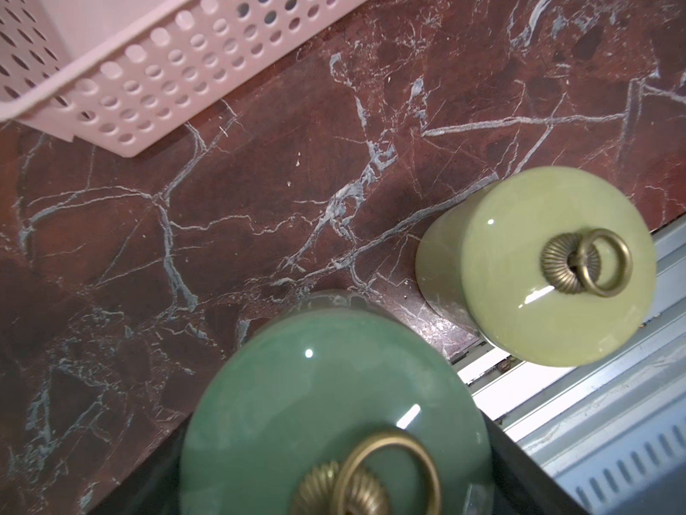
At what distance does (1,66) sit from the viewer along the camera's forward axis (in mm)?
143

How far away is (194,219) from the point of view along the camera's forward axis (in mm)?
209

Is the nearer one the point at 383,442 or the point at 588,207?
the point at 383,442

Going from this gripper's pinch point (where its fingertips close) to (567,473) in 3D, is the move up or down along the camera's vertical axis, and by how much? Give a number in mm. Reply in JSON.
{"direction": "down", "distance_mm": 87}

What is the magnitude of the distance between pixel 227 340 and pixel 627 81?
0.341 metres

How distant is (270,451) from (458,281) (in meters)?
0.098

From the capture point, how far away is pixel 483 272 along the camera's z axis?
4.77 inches

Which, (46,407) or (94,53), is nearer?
(94,53)

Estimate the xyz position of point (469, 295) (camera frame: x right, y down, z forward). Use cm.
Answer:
(5.3, 1.5, 12.5)

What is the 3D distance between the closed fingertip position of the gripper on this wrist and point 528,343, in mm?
83

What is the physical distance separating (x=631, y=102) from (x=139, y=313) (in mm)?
387

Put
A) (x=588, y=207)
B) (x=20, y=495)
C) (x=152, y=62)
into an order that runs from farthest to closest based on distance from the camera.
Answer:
(x=20, y=495)
(x=152, y=62)
(x=588, y=207)

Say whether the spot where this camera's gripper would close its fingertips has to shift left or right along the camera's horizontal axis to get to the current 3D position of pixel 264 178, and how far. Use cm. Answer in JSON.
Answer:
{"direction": "left", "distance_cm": 5.5}

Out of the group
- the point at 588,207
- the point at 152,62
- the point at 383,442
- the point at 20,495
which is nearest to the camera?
the point at 383,442

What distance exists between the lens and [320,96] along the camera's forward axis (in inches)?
8.37

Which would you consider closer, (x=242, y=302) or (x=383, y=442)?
(x=383, y=442)

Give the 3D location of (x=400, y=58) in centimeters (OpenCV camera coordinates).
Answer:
(4.2, -13.8, 21.4)

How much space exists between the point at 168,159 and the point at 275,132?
8.1 cm

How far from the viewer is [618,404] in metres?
0.204

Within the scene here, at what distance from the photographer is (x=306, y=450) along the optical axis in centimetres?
6.3

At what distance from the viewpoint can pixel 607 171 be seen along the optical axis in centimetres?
21.4

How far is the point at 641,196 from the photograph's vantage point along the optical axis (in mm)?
214

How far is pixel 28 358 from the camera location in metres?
0.205

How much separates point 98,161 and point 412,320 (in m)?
0.257

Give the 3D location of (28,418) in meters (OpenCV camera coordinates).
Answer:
(-0.231, 0.111, 0.204)

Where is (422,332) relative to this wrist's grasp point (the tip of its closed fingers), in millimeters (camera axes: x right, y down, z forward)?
(60, 1, 114)

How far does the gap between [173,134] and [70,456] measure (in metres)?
0.233
